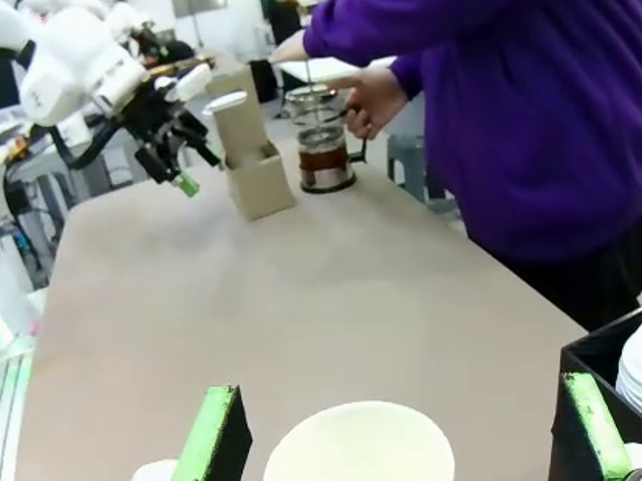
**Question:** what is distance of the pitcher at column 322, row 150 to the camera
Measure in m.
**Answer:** 0.936 meters

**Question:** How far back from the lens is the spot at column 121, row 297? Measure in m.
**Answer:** 0.773 meters

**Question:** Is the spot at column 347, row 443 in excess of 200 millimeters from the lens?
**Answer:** Yes

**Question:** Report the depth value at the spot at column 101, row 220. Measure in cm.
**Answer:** 106.2 centimeters

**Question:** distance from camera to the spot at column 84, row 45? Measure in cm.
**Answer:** 72.6 centimeters

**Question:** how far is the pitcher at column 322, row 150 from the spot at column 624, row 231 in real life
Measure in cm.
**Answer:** 50.1 centimeters

